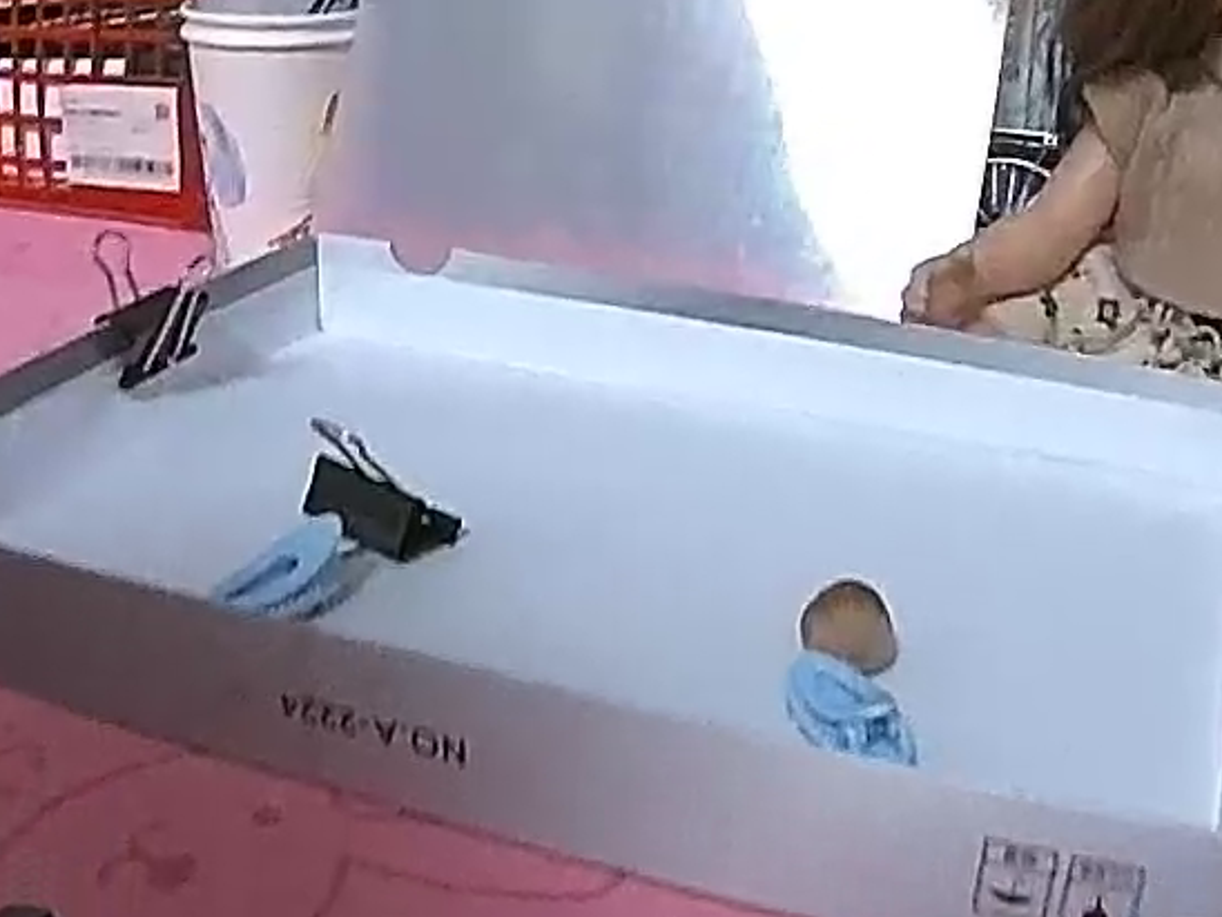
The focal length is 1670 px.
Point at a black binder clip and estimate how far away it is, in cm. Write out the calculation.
Location: (377, 500)
Endpoints: (313, 463), (445, 550)
Span in the image = √((445 − 313)² + (550 − 463)²) = 158 px
Actual span ≈ 3.9 cm
Distance from the camera = focal length × actual span / span in the image = 1670 × 3.9 / 158 = 41.2 cm
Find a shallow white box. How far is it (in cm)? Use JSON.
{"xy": [462, 766], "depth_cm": 29.1}
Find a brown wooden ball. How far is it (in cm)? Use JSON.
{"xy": [846, 619], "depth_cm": 35.1}
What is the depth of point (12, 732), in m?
0.32
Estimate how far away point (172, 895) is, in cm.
27.7
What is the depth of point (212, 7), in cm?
56.3
